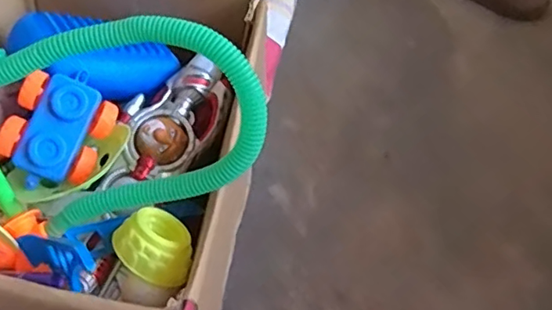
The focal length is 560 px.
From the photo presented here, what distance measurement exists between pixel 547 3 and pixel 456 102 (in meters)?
0.376

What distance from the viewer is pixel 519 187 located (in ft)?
4.067

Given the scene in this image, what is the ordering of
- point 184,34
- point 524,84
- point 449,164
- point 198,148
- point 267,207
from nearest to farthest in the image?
point 184,34 < point 198,148 < point 267,207 < point 449,164 < point 524,84

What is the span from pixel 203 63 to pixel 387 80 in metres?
0.811

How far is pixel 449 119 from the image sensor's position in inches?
51.03

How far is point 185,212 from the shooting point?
502mm

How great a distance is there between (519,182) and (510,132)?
13.2cm

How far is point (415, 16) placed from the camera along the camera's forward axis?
1446mm

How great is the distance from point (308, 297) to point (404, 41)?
2.417 ft

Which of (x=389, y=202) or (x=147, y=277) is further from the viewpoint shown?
(x=389, y=202)

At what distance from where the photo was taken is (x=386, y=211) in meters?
1.112

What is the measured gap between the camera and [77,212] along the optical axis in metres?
0.440

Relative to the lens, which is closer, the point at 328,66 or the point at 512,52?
the point at 328,66

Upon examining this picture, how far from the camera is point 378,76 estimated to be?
128.7 centimetres

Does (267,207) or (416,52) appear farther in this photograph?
(416,52)

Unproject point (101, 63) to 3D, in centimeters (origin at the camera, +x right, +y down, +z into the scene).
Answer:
(-16.8, -8.8, 52.1)

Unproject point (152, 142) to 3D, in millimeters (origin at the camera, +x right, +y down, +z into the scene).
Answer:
(-114, -12, 507)

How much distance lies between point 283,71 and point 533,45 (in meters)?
0.676

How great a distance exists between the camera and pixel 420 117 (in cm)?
125.8

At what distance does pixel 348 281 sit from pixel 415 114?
0.432 meters

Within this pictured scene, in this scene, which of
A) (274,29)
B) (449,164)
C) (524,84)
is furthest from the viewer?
(524,84)

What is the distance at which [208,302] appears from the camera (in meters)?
0.502

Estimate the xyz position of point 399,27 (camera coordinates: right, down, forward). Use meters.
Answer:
(0.312, -0.323, 1.425)
